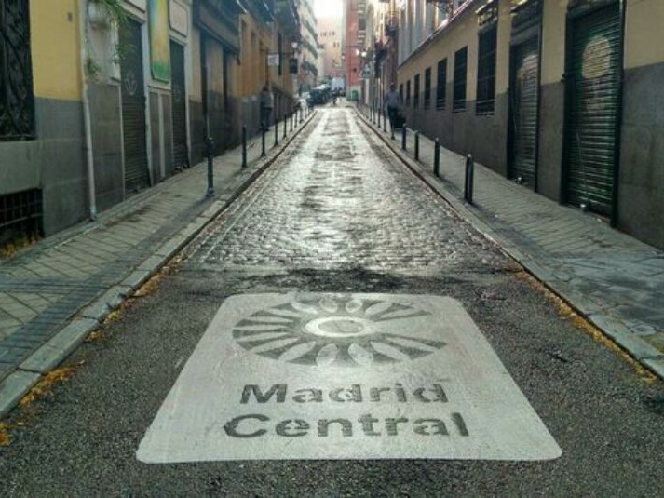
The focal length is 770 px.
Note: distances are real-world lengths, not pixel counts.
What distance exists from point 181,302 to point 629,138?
632 centimetres

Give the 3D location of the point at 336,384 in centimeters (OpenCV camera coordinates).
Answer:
(3, 87, 490)

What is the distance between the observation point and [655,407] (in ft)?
15.3

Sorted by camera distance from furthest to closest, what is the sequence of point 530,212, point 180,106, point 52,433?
point 180,106
point 530,212
point 52,433

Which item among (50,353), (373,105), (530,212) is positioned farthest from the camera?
(373,105)

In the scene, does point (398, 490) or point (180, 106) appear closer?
point (398, 490)

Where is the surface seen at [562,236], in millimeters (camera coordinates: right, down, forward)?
(3039, -160, 10249)

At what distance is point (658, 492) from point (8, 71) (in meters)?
7.96

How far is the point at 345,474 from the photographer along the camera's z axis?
3.68 meters

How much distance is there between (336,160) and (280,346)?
17.6m

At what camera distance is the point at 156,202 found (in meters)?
13.0

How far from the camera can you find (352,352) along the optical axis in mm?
5568

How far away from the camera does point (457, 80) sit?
24341 millimetres

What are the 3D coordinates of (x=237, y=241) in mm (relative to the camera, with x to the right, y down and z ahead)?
(-1266, -99, 10193)

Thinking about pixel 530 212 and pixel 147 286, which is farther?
pixel 530 212

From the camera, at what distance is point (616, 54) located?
10689 mm

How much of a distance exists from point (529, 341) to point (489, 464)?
2.31 metres

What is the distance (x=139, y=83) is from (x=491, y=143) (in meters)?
8.69

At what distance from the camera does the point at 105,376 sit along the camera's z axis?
509 cm

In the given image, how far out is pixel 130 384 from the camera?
16.2 feet

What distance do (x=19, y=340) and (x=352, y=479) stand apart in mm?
3165

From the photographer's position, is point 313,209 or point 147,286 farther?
point 313,209

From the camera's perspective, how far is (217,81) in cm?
2309
